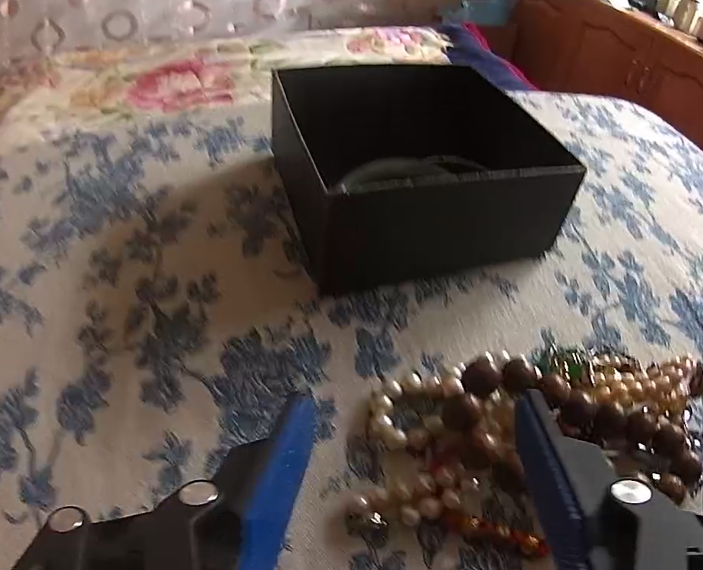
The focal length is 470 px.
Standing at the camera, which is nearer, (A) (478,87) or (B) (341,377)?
(B) (341,377)

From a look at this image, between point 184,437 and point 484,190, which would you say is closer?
point 184,437

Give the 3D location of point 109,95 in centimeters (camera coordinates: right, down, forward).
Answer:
(-59.8, -44.7, 97.1)

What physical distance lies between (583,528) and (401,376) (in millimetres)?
122

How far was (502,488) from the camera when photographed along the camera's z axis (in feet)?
0.47

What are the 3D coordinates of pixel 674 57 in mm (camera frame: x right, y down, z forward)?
(947, -698, 1059)

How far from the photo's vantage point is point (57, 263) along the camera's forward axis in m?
0.21

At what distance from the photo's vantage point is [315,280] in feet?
0.69

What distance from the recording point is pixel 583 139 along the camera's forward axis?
341mm

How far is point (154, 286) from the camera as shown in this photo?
20.7cm

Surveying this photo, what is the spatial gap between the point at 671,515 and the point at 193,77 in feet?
3.92

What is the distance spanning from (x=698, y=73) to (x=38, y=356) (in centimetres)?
153.8

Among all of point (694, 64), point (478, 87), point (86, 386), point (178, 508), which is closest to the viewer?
point (178, 508)

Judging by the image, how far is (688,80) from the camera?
40.87 inches

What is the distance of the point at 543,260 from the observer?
0.23 metres

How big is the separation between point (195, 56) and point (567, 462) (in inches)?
51.45

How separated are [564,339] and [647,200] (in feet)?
0.56

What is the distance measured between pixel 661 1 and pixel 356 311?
6.252 feet

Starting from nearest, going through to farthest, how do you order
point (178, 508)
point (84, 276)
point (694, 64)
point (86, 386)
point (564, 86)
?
point (178, 508), point (86, 386), point (84, 276), point (694, 64), point (564, 86)

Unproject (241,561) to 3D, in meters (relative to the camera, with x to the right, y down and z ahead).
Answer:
(-0.019, 0.044, 0.065)

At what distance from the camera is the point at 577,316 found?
209mm

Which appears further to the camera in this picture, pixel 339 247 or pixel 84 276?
pixel 84 276

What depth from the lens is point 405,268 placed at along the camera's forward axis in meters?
0.21
